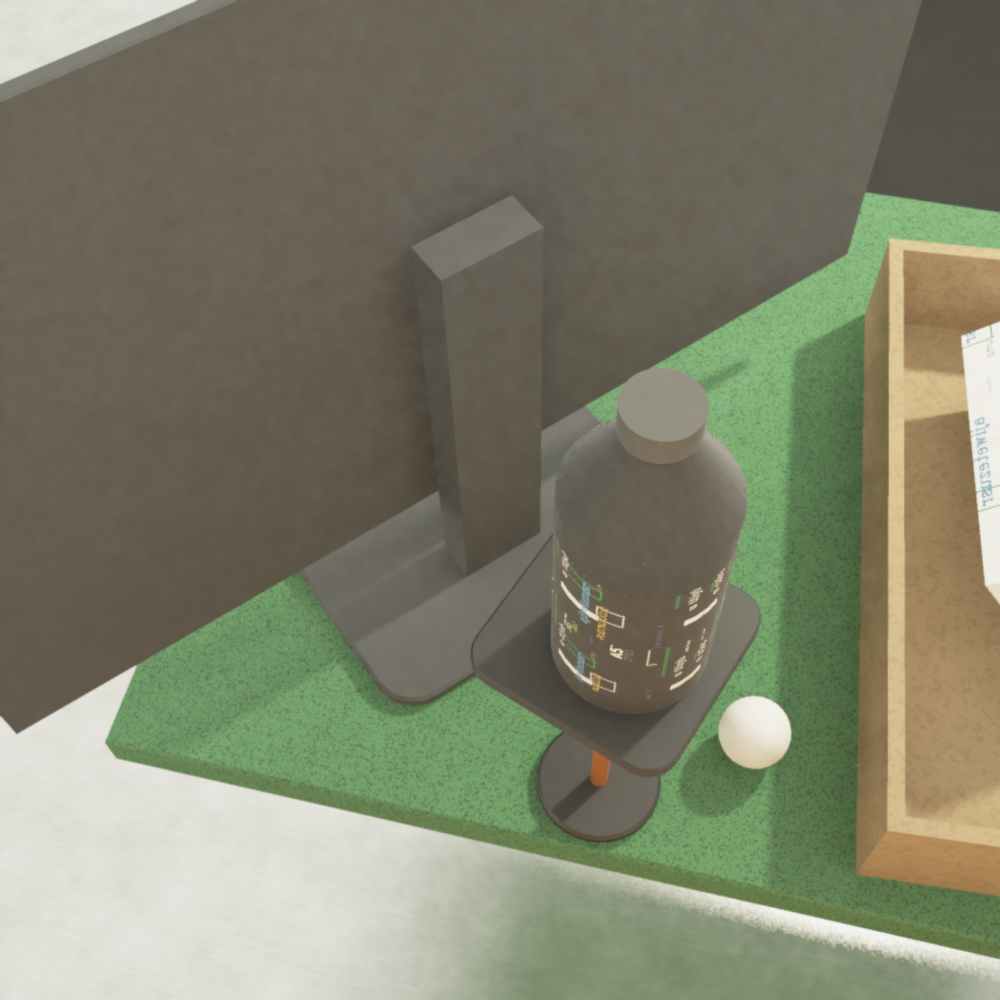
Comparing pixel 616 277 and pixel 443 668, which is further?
pixel 443 668

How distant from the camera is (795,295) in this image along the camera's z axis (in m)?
0.932

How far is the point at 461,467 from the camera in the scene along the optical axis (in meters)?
0.705

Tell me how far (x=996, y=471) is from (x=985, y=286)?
0.176 meters

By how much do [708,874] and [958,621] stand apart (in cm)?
22.2

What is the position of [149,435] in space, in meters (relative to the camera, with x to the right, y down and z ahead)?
(-0.155, -0.028, 0.579)

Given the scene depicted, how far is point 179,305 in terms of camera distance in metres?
0.532

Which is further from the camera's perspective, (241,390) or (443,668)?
(443,668)

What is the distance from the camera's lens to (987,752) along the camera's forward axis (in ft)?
2.446

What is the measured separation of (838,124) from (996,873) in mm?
411

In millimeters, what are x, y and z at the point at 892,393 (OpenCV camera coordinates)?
(237, -64, 792)

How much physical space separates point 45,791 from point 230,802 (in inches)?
8.93

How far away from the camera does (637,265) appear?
0.714 m

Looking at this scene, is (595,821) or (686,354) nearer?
(595,821)

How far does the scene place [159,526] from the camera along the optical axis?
631mm

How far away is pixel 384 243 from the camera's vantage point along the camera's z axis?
578mm

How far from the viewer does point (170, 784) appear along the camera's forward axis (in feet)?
5.205
